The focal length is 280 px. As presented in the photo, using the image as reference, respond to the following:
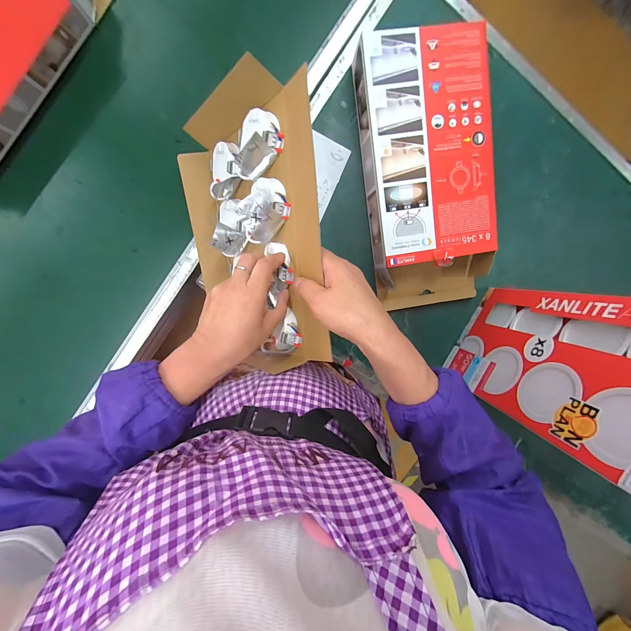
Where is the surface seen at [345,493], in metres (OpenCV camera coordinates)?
(0.021, 0.129, 0.201)

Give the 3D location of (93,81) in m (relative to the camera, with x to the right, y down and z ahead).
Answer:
(-0.345, -0.363, 0.431)

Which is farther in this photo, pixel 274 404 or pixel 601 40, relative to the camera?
pixel 601 40

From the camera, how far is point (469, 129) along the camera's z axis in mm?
410

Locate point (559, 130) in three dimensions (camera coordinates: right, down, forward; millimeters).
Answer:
(420, -318, 476)

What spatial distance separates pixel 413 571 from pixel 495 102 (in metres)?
0.653

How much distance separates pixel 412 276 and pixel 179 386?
1.358 feet

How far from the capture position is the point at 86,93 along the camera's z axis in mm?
430

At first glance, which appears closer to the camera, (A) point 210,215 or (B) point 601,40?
(A) point 210,215

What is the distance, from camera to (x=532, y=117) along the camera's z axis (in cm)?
46.1

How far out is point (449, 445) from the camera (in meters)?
0.253

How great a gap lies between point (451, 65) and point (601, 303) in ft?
1.234

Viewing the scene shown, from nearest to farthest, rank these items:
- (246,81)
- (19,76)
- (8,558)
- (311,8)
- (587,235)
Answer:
(8,558), (246,81), (19,76), (311,8), (587,235)

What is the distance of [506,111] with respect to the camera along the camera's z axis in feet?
1.545

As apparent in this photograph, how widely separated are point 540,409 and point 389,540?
0.270m

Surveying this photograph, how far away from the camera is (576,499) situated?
0.615 metres

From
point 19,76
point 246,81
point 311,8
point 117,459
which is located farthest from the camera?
point 311,8

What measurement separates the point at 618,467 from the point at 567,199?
0.476 m

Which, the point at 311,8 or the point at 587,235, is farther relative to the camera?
the point at 587,235

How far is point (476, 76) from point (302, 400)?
1.678 ft

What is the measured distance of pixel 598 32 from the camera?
1314 mm

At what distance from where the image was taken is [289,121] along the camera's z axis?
1.023 ft

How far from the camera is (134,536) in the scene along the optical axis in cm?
15.3
